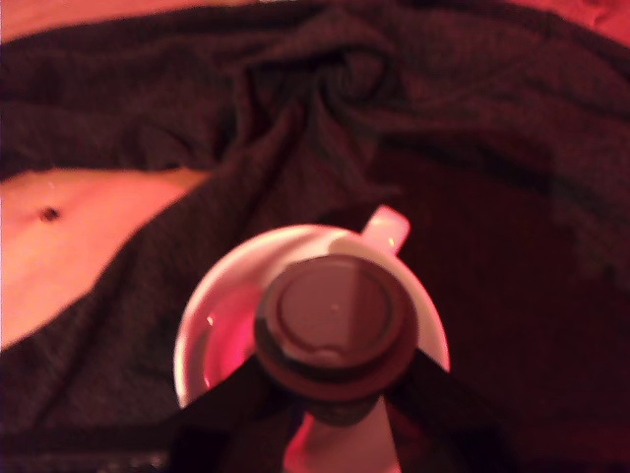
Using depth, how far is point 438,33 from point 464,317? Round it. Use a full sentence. The direct distance between point 438,33 and point 464,317 works out to 15 cm.
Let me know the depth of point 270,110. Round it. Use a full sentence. Relative to the camera, point 270,110 sits at a depth of 23 cm.
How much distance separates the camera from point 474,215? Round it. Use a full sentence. The camera sees point 474,215 at a depth of 25 cm.
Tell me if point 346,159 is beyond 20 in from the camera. Nope.
